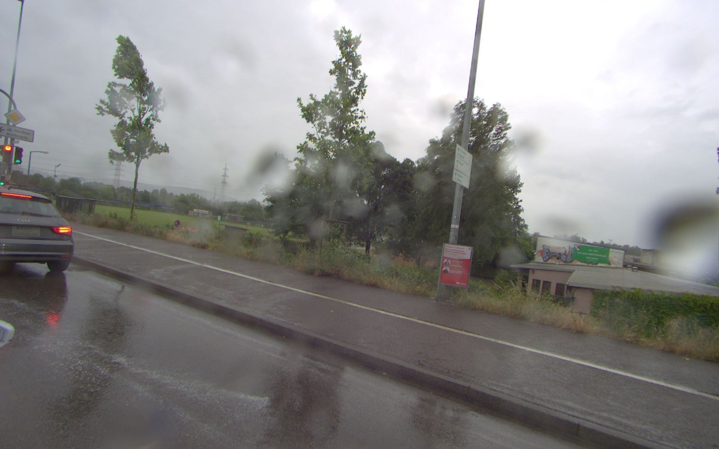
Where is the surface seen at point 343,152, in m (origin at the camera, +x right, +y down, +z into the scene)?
(-0.56, -2.47, 11.59)

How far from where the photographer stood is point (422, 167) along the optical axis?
33.8 m

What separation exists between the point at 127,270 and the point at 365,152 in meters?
6.55

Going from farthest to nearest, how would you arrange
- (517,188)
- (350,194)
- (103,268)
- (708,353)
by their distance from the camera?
(517,188), (350,194), (103,268), (708,353)

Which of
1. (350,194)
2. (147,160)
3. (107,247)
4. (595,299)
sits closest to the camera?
(107,247)

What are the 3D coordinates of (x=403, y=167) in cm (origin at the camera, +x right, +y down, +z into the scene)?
(464, -701, 4000)

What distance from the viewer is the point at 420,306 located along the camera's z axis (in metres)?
7.55

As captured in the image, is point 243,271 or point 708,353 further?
point 243,271

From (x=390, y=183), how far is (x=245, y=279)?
107 ft

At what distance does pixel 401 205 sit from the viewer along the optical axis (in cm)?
3887

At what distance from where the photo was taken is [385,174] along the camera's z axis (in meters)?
46.4

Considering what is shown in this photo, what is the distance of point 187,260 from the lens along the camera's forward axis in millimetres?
9761

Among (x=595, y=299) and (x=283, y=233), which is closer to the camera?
(x=595, y=299)

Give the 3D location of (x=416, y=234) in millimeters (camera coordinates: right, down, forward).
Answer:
(5384, -40, 36012)

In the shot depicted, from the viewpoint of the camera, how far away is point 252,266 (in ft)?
32.6

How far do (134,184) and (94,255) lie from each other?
9.86 m

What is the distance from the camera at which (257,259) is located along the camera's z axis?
439 inches

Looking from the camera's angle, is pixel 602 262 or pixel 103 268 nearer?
pixel 103 268

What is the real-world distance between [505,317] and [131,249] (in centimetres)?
986

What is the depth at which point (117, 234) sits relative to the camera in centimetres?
1352

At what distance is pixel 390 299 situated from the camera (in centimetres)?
779

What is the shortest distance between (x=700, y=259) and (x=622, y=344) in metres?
93.6

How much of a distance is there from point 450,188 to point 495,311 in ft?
87.3
